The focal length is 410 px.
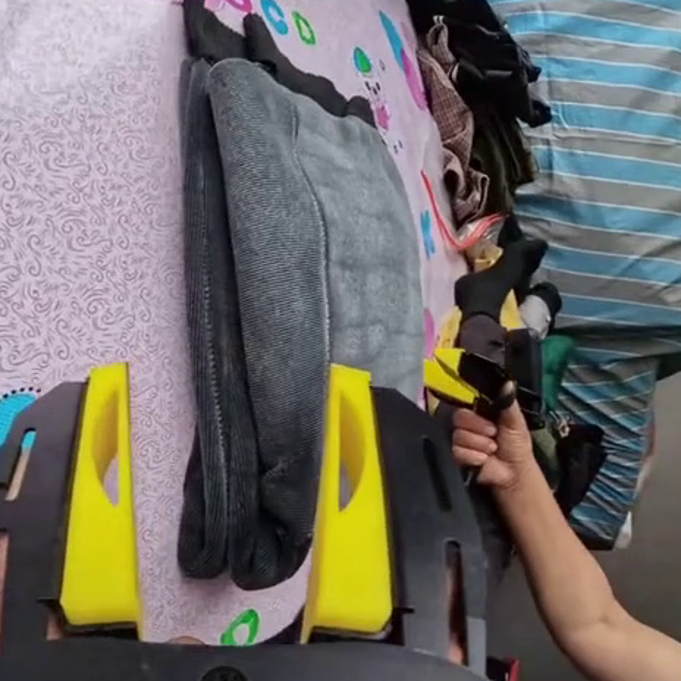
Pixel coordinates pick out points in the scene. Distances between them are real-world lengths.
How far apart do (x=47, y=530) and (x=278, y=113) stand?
0.725 ft

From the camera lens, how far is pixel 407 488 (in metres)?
0.087

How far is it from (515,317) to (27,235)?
38.81 inches

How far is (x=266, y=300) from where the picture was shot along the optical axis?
185 millimetres

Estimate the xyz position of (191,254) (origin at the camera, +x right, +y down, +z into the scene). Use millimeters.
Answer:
(-72, -44, 193)

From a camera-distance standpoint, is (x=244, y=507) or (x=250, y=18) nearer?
(x=244, y=507)

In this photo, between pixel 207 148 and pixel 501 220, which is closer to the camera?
pixel 207 148

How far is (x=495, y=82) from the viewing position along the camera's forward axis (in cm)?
76.8

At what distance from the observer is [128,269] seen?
17.7 centimetres

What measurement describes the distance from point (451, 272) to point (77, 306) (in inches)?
30.53

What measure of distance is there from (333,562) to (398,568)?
0.041ft

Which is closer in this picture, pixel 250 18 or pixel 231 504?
pixel 231 504

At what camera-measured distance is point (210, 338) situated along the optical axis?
0.616 ft

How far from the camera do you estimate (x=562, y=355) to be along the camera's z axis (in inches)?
50.50

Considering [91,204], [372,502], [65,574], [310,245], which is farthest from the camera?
[310,245]

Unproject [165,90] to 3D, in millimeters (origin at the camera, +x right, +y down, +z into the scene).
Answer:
(-89, -146, 198)

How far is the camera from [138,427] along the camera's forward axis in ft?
0.585

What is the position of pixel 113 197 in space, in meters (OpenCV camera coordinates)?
(-0.103, -0.071, 0.169)

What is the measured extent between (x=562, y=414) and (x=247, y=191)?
5.139 ft

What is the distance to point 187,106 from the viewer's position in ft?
0.636

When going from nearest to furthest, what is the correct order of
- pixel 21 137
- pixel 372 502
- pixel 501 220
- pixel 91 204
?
pixel 372 502, pixel 21 137, pixel 91 204, pixel 501 220

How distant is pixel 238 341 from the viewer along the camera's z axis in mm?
194

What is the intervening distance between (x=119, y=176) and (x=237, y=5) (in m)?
0.210
